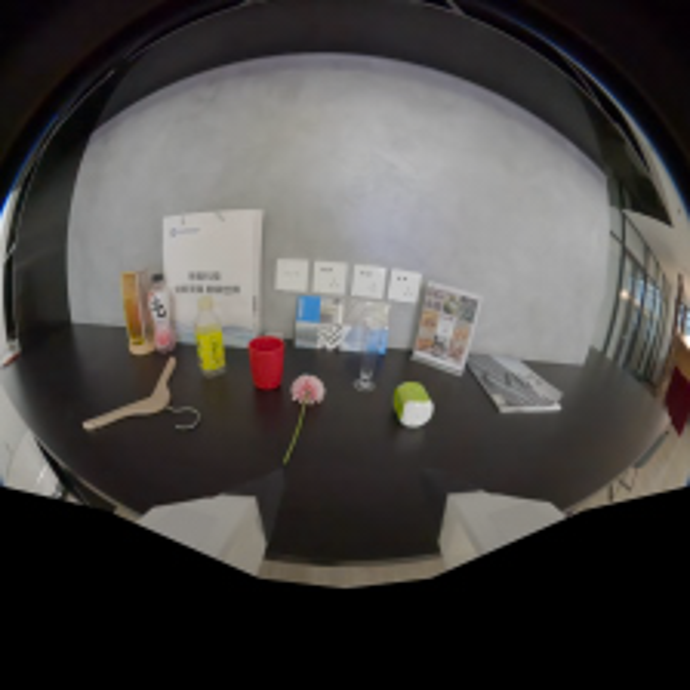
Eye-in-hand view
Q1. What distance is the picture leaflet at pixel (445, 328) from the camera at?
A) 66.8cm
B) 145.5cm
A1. A

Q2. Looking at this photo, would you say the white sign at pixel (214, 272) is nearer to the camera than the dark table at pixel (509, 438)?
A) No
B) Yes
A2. A

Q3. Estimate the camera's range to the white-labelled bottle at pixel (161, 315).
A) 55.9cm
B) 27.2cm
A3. A

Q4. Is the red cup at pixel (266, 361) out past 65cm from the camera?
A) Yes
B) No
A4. B

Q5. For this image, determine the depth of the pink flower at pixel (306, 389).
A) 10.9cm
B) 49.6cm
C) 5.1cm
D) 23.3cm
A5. B

